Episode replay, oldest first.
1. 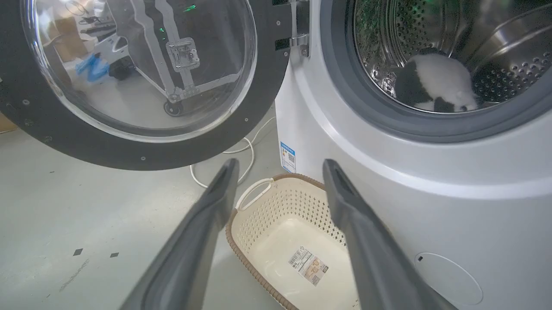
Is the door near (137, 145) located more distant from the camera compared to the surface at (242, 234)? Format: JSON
{"value": false}
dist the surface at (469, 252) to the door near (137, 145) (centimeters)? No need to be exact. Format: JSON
{"value_cm": 57}
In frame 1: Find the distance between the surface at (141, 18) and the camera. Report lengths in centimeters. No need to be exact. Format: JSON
{"value_cm": 30}
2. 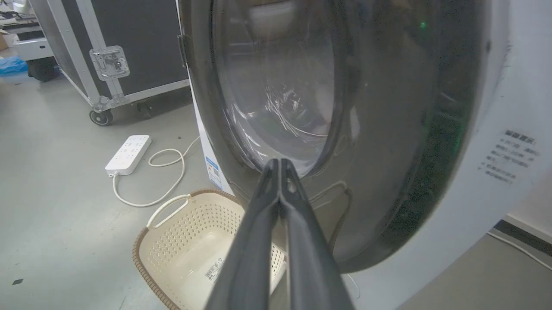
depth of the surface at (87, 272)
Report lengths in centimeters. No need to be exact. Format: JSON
{"value_cm": 52}
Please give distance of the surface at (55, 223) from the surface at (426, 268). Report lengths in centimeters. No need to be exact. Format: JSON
{"value_cm": 95}
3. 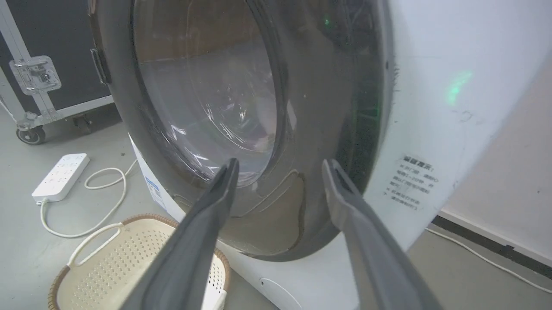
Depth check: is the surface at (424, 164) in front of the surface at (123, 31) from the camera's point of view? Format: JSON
{"value": true}
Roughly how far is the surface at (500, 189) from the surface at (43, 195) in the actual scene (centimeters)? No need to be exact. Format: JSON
{"value_cm": 139}
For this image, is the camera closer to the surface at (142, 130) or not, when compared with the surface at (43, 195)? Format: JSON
{"value": true}
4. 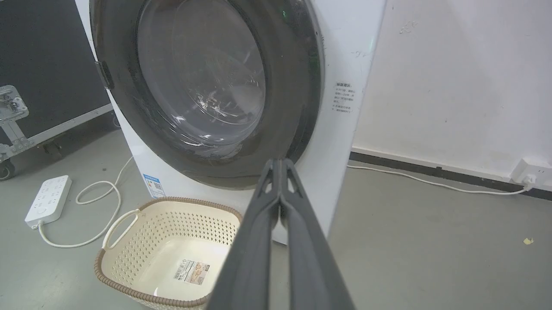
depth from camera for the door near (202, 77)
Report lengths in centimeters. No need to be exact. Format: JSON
{"value_cm": 45}
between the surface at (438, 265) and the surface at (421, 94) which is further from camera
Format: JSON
{"value": "surface at (421, 94)"}
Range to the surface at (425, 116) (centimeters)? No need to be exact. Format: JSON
{"value_cm": 77}
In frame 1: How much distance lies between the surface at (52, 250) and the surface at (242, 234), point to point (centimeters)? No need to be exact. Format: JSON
{"value_cm": 59}
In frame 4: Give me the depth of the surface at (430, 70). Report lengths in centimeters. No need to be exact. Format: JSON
{"value_cm": 69}
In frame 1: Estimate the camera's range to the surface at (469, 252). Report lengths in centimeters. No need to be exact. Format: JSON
{"value_cm": 31}
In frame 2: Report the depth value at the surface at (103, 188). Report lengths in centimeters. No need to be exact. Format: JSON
{"value_cm": 74}
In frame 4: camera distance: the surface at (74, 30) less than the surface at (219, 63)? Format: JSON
{"value": false}
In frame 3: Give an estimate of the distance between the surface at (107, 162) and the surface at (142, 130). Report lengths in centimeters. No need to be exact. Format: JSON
{"value_cm": 65}
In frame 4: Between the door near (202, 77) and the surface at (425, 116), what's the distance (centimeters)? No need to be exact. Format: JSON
{"value_cm": 78}
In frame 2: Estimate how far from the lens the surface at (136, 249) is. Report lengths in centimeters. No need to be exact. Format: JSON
{"value_cm": 42}
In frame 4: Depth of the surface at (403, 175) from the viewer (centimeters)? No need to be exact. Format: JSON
{"value_cm": 88}
